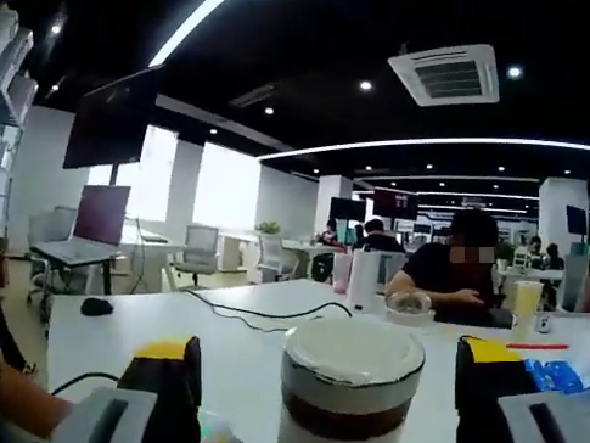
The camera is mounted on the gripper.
Could you estimate how far the point at (422, 68) is from the camera?
1) 6.11 m
2) 1.01 m
3) 1.85 m
4) 3.36 m
Answer: 3
In the actual world, the yellow cup at (527, 298) is how far from the point at (503, 318)?
1) 0.56 m
2) 0.27 m
Answer: 2
How much distance separates the camera from the point at (427, 60)?
1) 1.71 m
2) 0.78 m
Answer: 1
In this picture, how far from the camera is the yellow cup at (527, 298)?
1) 0.45 m
2) 0.22 m
Answer: 1
The point at (265, 189) or the point at (404, 106): which one is farther away from the camera?
1) the point at (404, 106)
2) the point at (265, 189)
Answer: 2
At what distance from the camera does the point at (503, 318) appear?
1) 0.64 m
2) 1.31 m
3) 2.68 m
Answer: 1
How far off is the point at (291, 162) from whoever took this picture?
1) 3.45 m
2) 6.22 m
3) 1.91 m
4) 11.24 m
Answer: 2
How far does the camera sit from the point at (218, 164)?
1) 3.58 m
2) 5.42 m
3) 2.37 m
Answer: 2
